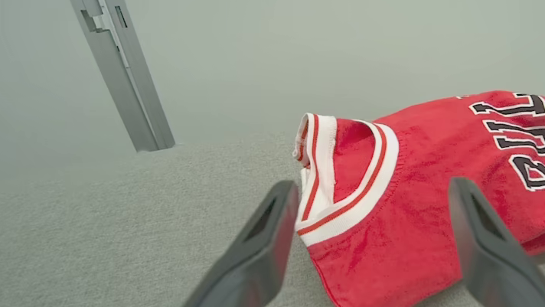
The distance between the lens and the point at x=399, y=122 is 279mm.
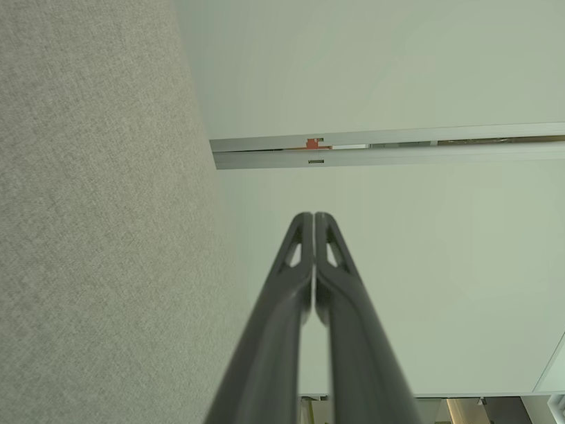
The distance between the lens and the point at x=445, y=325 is 1016mm.
